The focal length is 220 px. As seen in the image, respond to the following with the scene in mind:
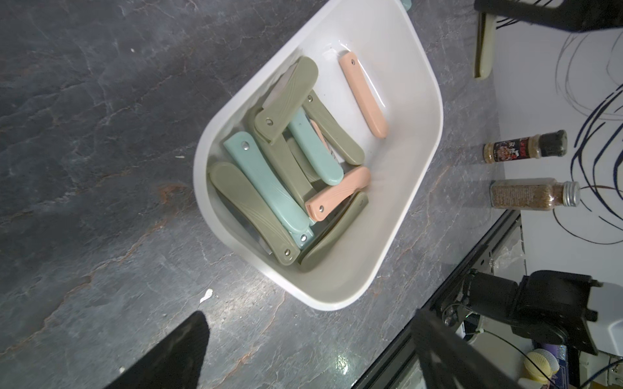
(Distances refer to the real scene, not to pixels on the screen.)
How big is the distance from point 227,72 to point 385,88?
0.587 ft

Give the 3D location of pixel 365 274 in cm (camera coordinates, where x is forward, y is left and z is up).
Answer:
(17.9, -4.7, -6.0)

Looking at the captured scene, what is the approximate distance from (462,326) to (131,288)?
0.504 m

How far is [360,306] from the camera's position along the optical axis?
26.7 cm

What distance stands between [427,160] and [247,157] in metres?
0.178

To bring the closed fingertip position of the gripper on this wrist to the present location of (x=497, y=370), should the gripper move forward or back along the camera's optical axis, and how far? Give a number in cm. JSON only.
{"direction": "back", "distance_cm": 3.4}

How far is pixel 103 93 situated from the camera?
14.3 cm

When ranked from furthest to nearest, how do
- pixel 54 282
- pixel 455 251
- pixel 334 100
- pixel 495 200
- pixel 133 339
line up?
pixel 495 200, pixel 455 251, pixel 334 100, pixel 133 339, pixel 54 282

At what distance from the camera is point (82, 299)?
5.46 inches

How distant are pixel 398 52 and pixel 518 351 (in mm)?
743

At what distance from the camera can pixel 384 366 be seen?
28.8 centimetres

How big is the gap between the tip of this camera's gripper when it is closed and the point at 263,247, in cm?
9.7

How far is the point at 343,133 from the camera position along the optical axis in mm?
232

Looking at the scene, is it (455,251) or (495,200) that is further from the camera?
(495,200)

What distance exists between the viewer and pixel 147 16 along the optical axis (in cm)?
15.4

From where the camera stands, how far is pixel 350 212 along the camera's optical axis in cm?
22.1

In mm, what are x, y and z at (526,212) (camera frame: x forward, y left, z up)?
(540, -543, -35)

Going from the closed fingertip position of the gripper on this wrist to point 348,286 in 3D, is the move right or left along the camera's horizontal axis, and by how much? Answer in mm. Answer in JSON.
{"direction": "right", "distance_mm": 33}

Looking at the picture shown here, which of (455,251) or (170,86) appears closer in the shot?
(170,86)

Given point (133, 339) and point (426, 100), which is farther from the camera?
point (426, 100)

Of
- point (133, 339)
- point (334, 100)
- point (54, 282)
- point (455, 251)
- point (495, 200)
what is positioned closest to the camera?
point (54, 282)

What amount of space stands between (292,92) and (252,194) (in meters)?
0.088

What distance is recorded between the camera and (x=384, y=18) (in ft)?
0.684

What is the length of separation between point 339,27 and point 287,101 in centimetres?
10.9

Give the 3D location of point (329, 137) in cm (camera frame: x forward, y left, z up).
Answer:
(22.4, -2.1, 5.7)

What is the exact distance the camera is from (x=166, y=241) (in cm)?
16.2

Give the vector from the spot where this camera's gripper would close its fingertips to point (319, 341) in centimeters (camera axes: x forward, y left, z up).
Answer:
(14.0, -1.2, -9.6)
